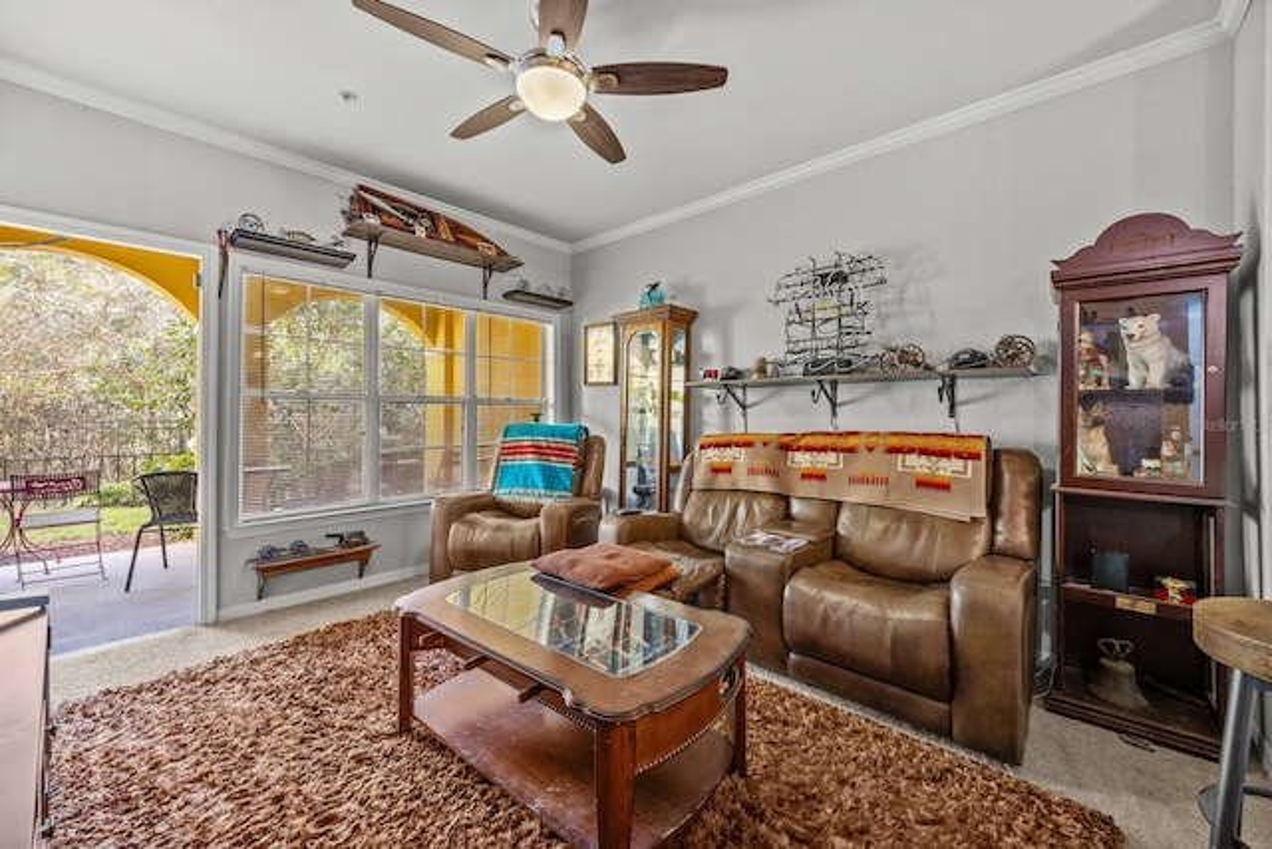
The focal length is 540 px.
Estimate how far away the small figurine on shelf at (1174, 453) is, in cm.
201.2
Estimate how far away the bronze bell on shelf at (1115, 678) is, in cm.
210.9
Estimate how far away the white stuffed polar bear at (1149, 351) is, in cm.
208.1
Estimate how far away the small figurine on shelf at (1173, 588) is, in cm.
199.7
